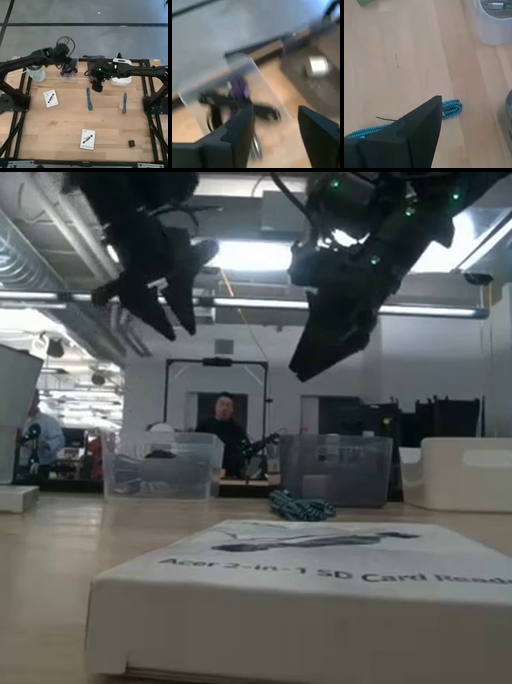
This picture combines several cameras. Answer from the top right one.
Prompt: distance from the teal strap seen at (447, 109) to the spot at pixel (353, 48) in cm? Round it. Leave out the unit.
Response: 18

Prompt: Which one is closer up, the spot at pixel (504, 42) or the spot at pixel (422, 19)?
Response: spot at pixel (504, 42)

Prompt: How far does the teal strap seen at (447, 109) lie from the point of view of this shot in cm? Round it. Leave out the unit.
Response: 24

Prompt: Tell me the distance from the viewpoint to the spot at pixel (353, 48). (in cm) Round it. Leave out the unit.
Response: 30

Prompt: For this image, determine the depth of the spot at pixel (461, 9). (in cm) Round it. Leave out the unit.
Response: 29

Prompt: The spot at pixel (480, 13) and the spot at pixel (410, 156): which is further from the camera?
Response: spot at pixel (480, 13)

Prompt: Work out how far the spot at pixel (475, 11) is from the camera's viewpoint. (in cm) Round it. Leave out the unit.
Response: 24

